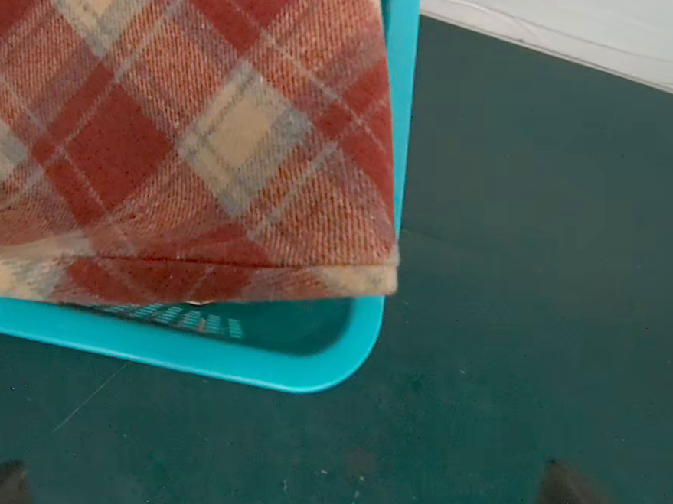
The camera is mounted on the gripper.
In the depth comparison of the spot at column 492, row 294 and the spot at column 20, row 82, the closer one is the spot at column 20, row 82.
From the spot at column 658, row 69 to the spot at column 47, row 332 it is 46.6 cm.
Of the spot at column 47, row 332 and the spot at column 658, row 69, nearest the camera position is the spot at column 47, row 332.
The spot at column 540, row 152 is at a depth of 38.3 cm.
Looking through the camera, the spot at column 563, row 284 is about 36.0 cm away.
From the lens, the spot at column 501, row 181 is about 36.9 cm away.
